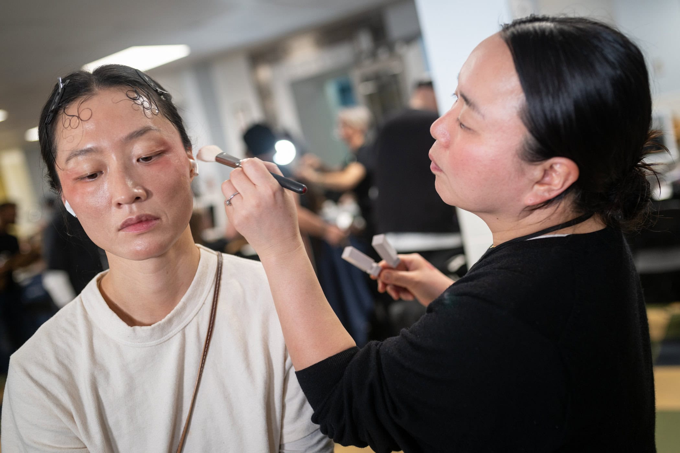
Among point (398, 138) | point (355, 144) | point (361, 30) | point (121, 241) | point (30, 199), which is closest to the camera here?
point (121, 241)

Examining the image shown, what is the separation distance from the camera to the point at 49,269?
123 inches

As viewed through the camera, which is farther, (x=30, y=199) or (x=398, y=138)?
(x=30, y=199)

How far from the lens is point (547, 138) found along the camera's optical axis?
2.34 ft

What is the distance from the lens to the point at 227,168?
24.0ft

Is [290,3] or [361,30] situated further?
[361,30]

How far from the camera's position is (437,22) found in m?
2.01

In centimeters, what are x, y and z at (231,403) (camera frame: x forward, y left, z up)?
(89, 19, -30)

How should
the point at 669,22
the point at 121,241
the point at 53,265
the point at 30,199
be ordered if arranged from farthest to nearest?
the point at 30,199 > the point at 669,22 > the point at 53,265 > the point at 121,241

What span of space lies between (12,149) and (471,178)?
9354mm

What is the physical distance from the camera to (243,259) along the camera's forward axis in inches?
41.3

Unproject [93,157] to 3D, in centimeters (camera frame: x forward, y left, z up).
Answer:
(81, 38, 11)

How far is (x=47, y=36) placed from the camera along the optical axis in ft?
13.7

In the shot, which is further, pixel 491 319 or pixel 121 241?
pixel 121 241

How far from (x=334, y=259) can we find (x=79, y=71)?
8.11ft

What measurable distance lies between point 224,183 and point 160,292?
242 mm

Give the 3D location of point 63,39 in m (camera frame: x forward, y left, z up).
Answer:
(4.36, 2.31, 1.56)

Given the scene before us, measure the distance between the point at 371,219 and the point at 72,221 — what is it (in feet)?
8.95

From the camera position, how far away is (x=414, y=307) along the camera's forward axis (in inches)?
85.3

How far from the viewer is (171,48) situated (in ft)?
19.5

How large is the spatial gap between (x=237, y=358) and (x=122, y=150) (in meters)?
0.40

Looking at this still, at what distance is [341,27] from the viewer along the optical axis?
705 cm

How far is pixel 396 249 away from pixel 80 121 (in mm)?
1895
